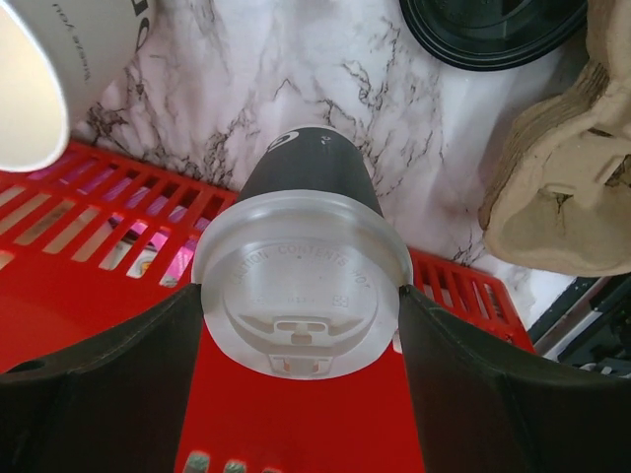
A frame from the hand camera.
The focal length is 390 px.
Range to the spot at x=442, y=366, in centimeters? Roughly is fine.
Approximately 9cm.
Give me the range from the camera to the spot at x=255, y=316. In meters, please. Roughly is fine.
Approximately 0.15m.
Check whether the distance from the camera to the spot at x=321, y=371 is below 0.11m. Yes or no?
No.
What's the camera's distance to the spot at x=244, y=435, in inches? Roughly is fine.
Approximately 7in.
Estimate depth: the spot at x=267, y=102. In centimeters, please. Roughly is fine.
Approximately 25cm.
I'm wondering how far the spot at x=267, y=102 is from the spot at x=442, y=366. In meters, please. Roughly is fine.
Approximately 0.20m.
